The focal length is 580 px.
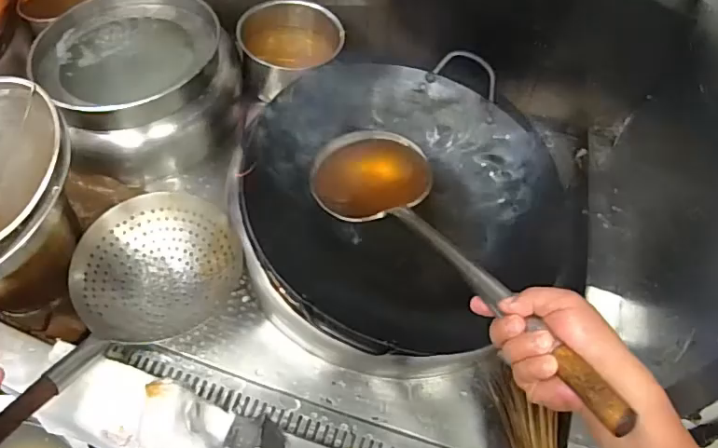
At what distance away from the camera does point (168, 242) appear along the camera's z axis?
78.5 centimetres

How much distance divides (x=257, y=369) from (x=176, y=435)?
0.187 metres

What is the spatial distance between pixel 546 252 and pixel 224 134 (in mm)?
524

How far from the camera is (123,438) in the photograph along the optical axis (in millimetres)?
571

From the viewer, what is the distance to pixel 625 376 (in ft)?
1.257

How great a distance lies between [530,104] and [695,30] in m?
0.335

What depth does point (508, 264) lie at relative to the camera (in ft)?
2.557

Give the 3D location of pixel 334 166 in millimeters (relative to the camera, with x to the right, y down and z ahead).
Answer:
(-29, -69, 691)

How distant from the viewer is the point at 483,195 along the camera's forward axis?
0.814m

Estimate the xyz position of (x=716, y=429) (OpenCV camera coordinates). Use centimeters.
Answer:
(39.6, 20.2, 50.3)

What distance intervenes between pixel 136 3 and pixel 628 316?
0.911 meters

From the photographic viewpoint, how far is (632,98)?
2.884 ft

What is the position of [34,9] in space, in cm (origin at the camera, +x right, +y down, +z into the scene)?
(-59.4, -43.3, 91.3)

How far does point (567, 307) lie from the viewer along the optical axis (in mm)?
418

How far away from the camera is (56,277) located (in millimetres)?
670

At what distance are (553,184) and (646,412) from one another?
0.494 meters

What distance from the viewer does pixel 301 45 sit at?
0.965m
